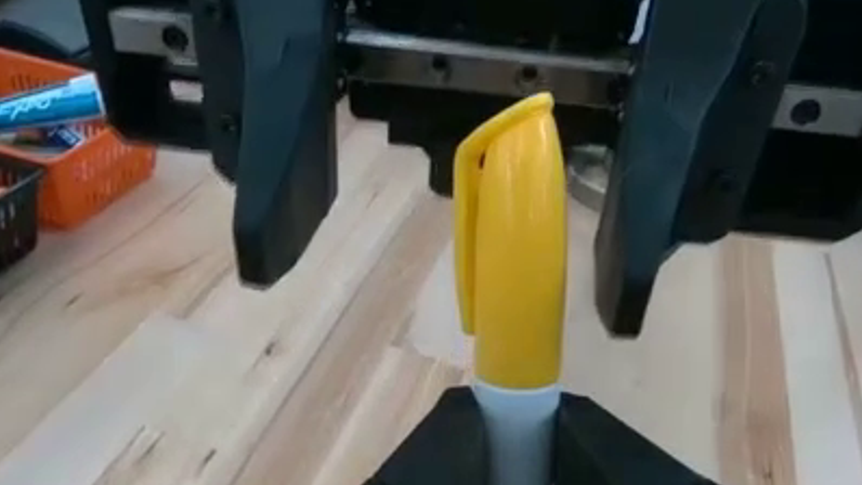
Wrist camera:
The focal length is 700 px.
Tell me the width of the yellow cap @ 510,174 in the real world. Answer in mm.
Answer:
15 millimeters.
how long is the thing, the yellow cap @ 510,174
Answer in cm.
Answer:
3.8 centimeters.
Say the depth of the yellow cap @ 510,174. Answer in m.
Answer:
0.091 meters.
